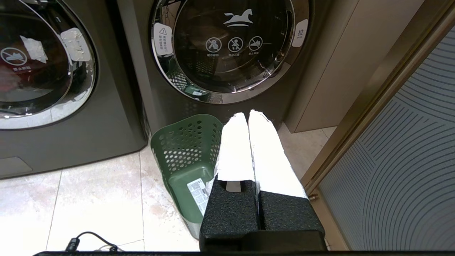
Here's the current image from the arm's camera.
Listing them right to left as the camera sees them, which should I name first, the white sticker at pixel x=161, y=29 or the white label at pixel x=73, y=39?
the white sticker
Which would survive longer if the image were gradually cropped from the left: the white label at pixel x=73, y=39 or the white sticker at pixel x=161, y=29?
the white sticker
